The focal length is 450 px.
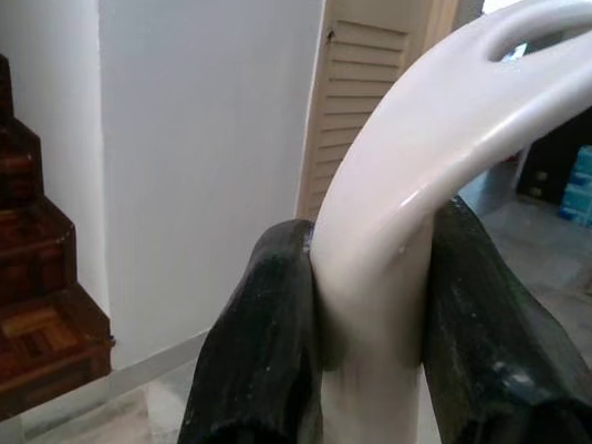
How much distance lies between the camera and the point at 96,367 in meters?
1.02

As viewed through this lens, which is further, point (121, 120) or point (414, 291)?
point (121, 120)

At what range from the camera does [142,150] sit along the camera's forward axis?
0.91m

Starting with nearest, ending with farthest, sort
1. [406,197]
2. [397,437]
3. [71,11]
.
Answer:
[406,197] < [397,437] < [71,11]

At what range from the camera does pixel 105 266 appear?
0.95 meters

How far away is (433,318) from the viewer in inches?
2.82

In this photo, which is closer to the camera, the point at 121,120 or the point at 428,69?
the point at 428,69

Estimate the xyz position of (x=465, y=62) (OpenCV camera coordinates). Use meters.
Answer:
(0.024, -0.023, 0.064)

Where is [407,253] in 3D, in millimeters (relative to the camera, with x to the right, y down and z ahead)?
(16, 4, 64)

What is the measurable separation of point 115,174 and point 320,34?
2.055 feet

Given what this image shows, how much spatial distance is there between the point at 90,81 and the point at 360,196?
2.987 ft

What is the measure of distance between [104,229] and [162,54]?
0.37 meters

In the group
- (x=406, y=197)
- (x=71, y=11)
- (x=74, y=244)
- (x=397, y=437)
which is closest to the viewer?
(x=406, y=197)

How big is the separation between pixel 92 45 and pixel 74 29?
7.8 centimetres

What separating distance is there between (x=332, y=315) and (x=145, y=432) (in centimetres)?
111.6

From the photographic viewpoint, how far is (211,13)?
89.7 cm

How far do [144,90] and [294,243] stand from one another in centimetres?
89.1

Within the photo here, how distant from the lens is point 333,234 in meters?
0.07

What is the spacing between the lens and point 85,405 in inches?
40.65

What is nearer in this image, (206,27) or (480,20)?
(480,20)

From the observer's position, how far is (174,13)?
85.1 cm

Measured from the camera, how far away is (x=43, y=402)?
0.95m

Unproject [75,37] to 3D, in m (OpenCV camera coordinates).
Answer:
(-0.425, -0.357, 0.841)
